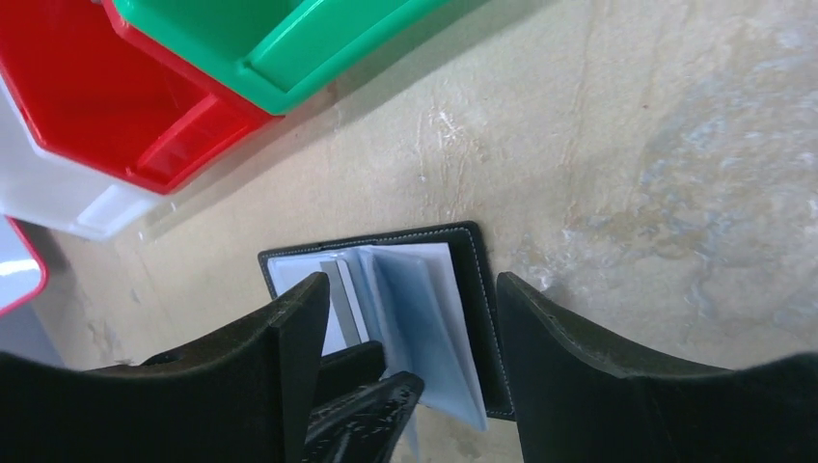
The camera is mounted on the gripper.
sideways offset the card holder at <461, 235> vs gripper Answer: Right 0.022 m.
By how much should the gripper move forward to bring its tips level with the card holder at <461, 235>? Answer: About 0.040 m.
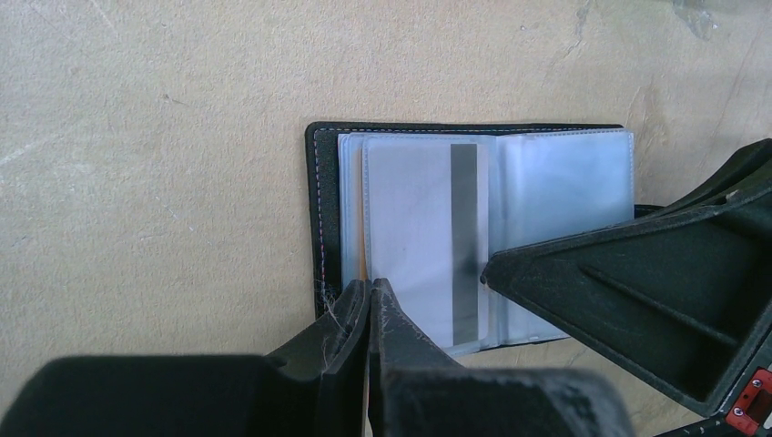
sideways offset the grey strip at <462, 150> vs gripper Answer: Right 0.036 m.
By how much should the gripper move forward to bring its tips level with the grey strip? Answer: About 0.047 m.
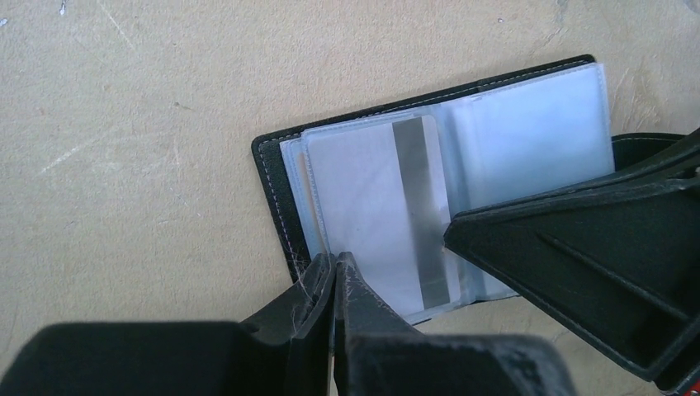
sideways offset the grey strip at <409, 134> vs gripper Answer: Right 0.030 m.
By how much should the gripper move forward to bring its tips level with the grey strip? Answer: About 0.037 m.
